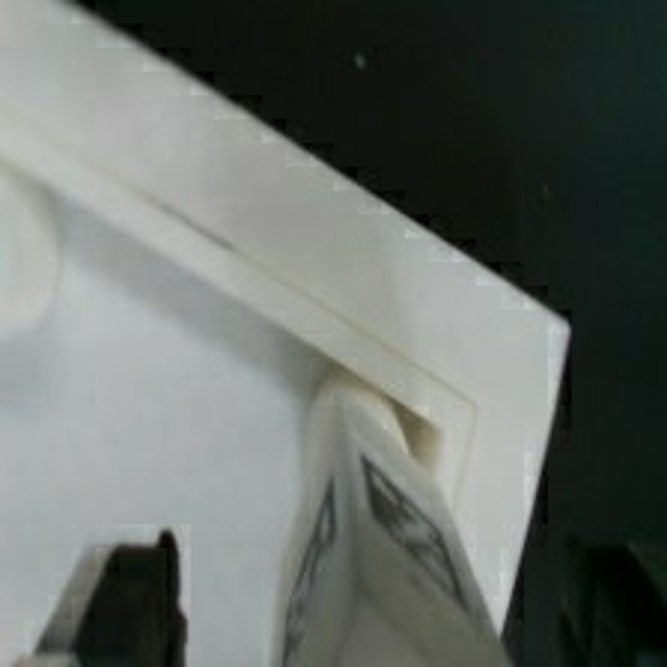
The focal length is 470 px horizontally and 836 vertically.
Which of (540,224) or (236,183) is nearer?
(236,183)

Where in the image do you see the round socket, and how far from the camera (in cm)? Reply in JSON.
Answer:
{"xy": [427, 418], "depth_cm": 12.9}

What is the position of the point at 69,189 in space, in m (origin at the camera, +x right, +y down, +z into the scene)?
(-0.069, -0.020, 0.121)

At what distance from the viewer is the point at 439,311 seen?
0.418 ft

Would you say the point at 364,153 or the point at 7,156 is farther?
the point at 364,153

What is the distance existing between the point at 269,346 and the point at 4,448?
0.09 metres

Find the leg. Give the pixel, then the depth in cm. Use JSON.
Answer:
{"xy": [382, 531], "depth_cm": 8.4}

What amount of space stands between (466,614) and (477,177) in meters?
0.09

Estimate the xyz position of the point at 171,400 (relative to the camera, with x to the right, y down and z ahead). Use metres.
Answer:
(-0.054, 0.013, 0.152)

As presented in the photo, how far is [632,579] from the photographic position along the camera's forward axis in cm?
7.5

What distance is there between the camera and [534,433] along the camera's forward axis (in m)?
0.13

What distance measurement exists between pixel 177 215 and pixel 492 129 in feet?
0.32

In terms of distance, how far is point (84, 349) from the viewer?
0.15 metres

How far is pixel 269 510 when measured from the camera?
15.6 cm

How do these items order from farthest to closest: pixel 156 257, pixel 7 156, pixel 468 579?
pixel 156 257 → pixel 7 156 → pixel 468 579

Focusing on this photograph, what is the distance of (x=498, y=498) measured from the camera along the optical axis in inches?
5.19

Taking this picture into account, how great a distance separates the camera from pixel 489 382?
130 mm

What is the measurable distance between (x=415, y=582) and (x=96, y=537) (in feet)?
0.40

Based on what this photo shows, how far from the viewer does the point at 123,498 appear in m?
0.15
